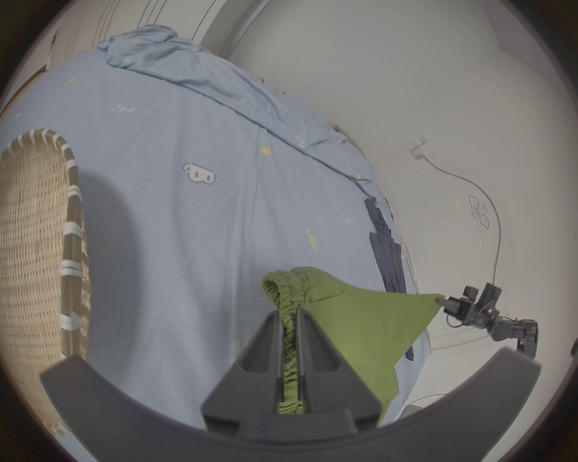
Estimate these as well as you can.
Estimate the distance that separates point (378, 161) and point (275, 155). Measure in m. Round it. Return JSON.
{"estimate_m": 1.26}
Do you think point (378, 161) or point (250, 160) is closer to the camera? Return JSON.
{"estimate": "point (250, 160)"}
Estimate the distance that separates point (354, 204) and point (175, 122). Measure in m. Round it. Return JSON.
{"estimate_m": 0.60}
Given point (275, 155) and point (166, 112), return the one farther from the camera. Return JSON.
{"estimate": "point (275, 155)"}
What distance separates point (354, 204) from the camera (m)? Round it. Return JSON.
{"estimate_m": 0.57}
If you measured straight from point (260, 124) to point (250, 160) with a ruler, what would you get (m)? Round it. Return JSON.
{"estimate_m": 0.18}
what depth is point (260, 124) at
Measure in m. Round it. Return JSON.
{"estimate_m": 0.39}
